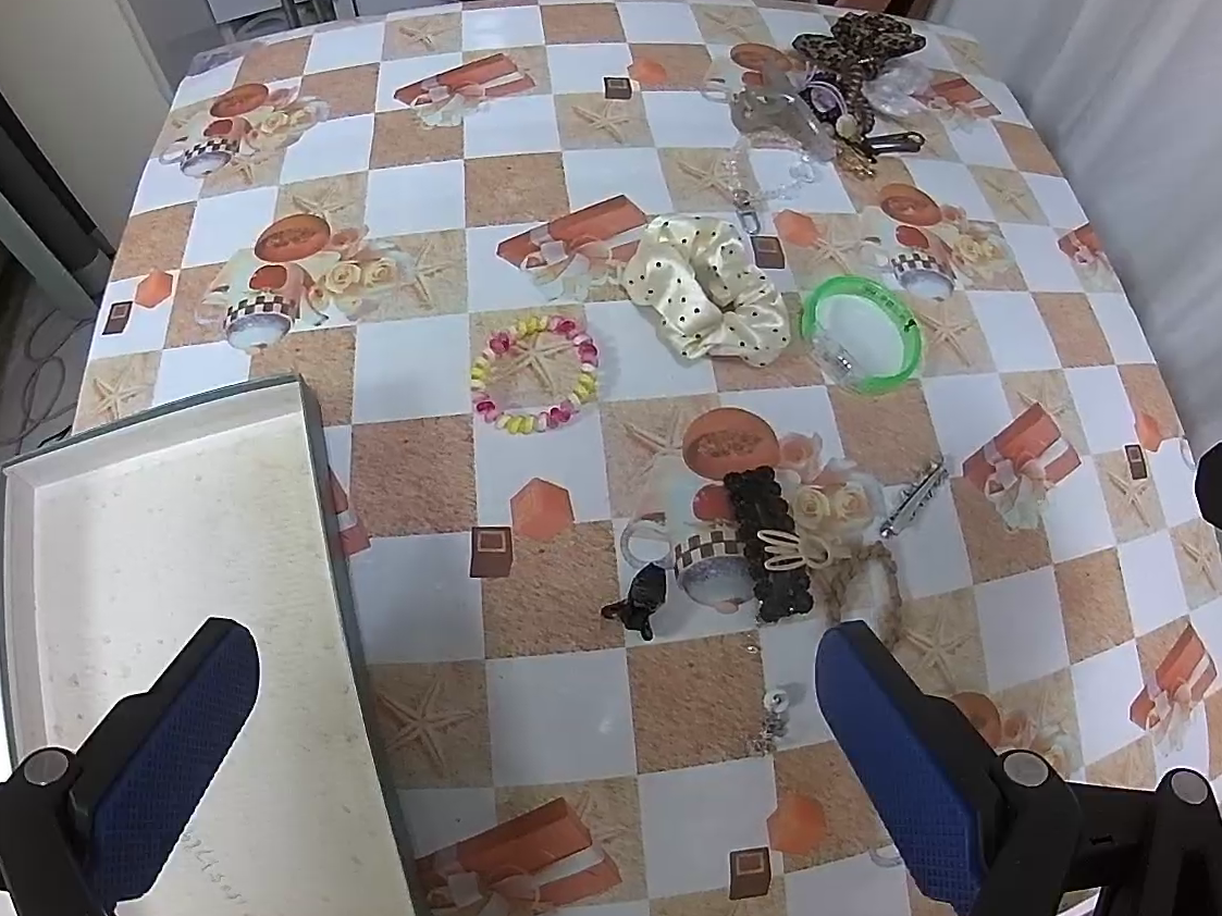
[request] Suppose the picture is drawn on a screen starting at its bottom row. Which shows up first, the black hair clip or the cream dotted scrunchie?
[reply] The black hair clip
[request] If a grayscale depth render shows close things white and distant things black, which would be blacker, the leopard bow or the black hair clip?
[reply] The leopard bow
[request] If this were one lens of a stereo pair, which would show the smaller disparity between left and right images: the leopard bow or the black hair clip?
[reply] The leopard bow
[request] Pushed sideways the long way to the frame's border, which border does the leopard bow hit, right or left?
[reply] Left
